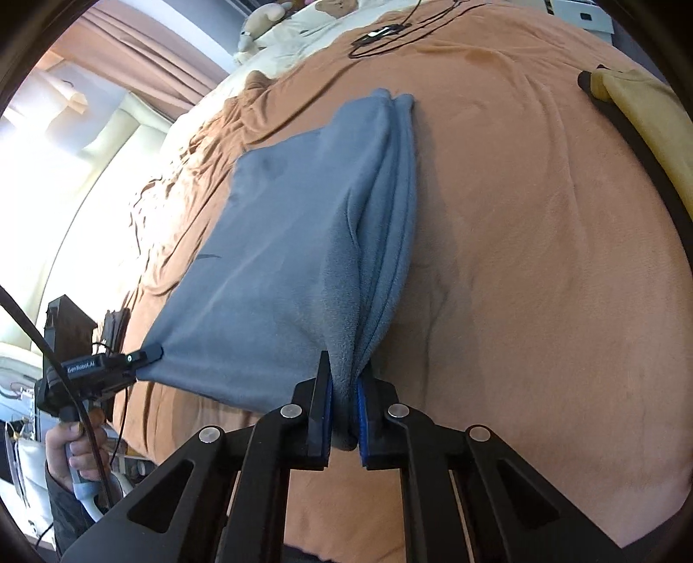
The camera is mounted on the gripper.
distance from camera to point (313, 439), in cm? Format: JSON -> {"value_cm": 7.5}
Check whether the distance from the camera to point (302, 466) is below 13cm. Format: JSON -> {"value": true}
From the camera's point of view, is point (157, 179) more than 180cm away? Format: JSON -> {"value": false}
So how much further back is point (260, 86) than point (384, 437), then, in cm? Format: JSON -> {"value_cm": 59.2}
Work out how far point (384, 437) is from point (260, 86). Measure in cm. Format: JSON -> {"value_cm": 95.0}
how far away is point (155, 140) from the camera in this shot
Measure in cm. Format: JSON -> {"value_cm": 128.6}
Is the separation between point (132, 154) and the camera under 68cm? Format: JSON -> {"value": false}
